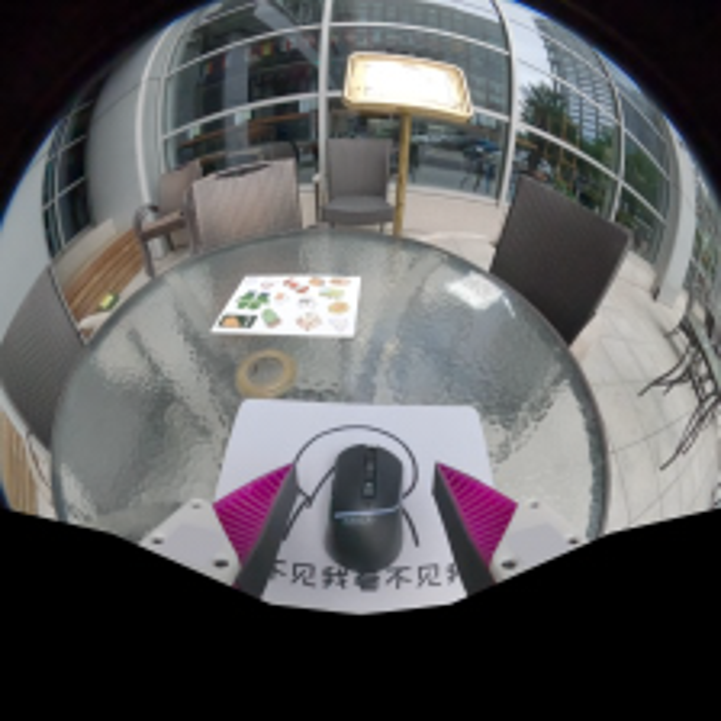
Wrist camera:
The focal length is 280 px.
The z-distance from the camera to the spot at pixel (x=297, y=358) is thirty-four centimetres.
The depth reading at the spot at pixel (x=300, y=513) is twenty-two centimetres.
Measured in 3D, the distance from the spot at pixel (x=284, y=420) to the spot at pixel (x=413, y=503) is fifteen centimetres.
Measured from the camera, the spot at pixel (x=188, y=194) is one hundred sixty-eight centimetres away.
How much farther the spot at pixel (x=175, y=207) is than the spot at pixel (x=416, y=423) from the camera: one hundred seventy-four centimetres.
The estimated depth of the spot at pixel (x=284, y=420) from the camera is twenty-eight centimetres.
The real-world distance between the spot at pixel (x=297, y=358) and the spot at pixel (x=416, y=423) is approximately sixteen centimetres.
